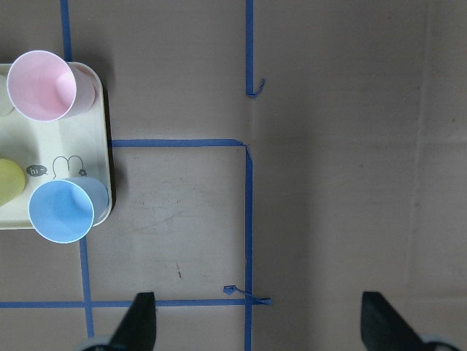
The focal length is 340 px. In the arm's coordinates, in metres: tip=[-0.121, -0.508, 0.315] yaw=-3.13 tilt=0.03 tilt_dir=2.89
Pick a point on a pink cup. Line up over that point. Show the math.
Pink cup: at (49, 91)
Spot straight below the gripper: (239, 190)
Gap right in the picture ≈ -0.245 m
Gap up in the picture ≈ 0.140 m
Picture right, in the arm's axes = (cos(yaw), sin(yaw)) = (cos(-3.13), sin(-3.13)) = (-1.000, -0.012)
Picture up, in the arm's axes = (-sin(yaw), cos(yaw)) = (0.012, -1.000)
Move = gap right * picture right + gap up * picture up = -0.245 * (-1.000, -0.012) + 0.140 * (0.012, -1.000) = (0.247, -0.137) m
New position = tip + move = (-0.121, -0.508) + (0.247, -0.137) = (0.126, -0.645) m
Distance to move = sqrt(0.247^2 + (-0.137)^2) = 0.282 m
Lined up before the move (within 0.02 m)? 0.282 >= 0.02, so no
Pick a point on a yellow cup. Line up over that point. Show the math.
Yellow cup: at (12, 175)
Spot straight below the gripper: (239, 190)
Gap right in the picture ≈ -0.298 m
Gap up in the picture ≈ 0.032 m
Picture right, in the arm's axes = (cos(yaw), sin(yaw)) = (cos(-3.13), sin(-3.13)) = (-1.000, -0.012)
Picture up, in the arm's axes = (-sin(yaw), cos(yaw)) = (0.012, -1.000)
Move = gap right * picture right + gap up * picture up = -0.298 * (-1.000, -0.012) + 0.032 * (0.012, -1.000) = (0.298, -0.028) m
New position = tip + move = (-0.121, -0.508) + (0.298, -0.028) = (0.177, -0.536) m
Distance to move = sqrt(0.298^2 + (-0.028)^2) = 0.299 m
Lined up before the move (within 0.02 m)? 0.299 >= 0.02, so no
